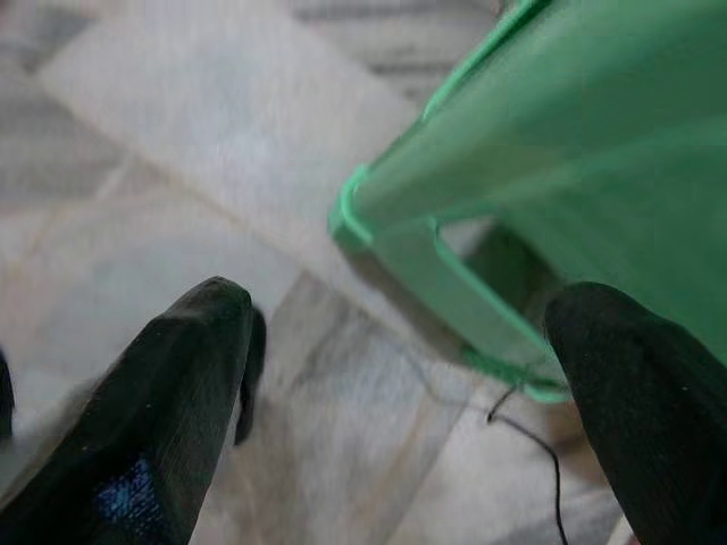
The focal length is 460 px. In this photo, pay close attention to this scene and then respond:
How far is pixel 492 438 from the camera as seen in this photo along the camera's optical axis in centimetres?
68.4

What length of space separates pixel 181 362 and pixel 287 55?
2.212 ft

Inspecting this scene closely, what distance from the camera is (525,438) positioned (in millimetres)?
693

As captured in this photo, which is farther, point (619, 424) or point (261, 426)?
point (261, 426)

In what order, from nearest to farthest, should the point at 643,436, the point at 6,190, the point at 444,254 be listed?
1. the point at 643,436
2. the point at 444,254
3. the point at 6,190

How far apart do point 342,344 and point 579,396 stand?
571mm

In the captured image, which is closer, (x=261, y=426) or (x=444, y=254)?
(x=444, y=254)

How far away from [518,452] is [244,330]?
69.6cm

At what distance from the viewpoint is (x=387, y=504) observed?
2.146 ft

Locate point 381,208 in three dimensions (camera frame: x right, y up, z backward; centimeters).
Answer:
(1.5, 5.4, -41.8)

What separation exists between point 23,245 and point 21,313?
8.8 cm

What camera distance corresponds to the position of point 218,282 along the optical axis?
10.0 cm

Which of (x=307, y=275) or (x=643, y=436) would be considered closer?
(x=643, y=436)

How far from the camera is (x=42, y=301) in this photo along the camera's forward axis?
59.4 centimetres

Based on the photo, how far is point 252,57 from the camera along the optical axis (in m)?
0.648

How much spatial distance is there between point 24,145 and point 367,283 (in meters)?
0.488

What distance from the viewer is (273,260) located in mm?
641

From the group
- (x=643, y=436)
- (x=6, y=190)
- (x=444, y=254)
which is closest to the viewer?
(x=643, y=436)

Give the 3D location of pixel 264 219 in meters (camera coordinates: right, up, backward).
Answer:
(-0.140, 0.067, -0.641)

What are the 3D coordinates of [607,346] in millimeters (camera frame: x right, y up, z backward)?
(42, -14, -79)

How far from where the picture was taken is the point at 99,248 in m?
0.607

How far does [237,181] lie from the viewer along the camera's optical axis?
638mm

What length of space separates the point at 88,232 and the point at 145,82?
0.714 feet
